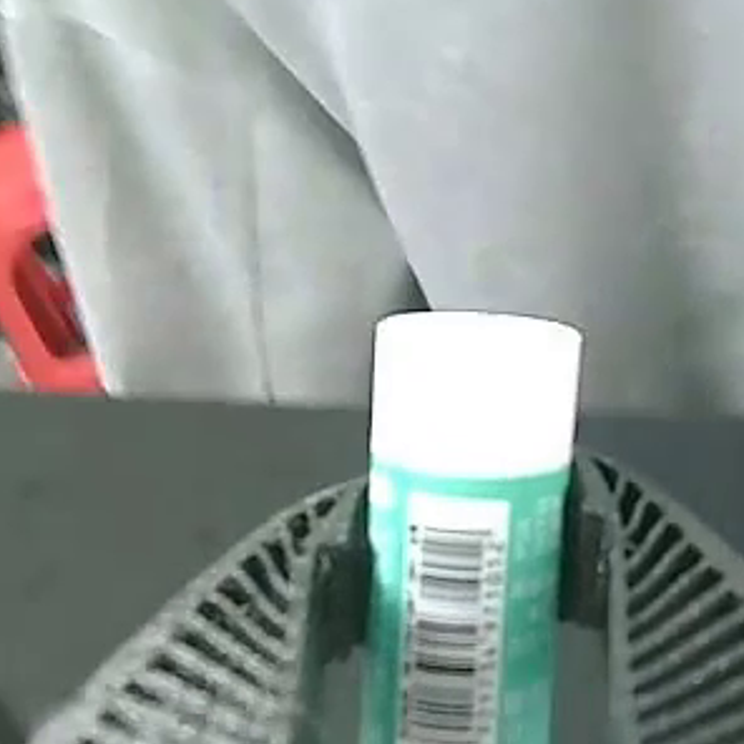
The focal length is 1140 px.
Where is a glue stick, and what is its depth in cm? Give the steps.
Position in the image: (471, 383)
Opposite edges: (371, 615), (556, 627)
Span in the image = √((556 − 371)² + (627 − 615)²) = 185 px
Actual span ≈ 2.1 cm
Distance from the camera = focal length × actual span / span in the image = 1140 × 2.1 / 185 = 12.9 cm
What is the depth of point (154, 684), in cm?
9.7
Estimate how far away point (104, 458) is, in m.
0.578
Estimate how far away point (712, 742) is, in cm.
9.0
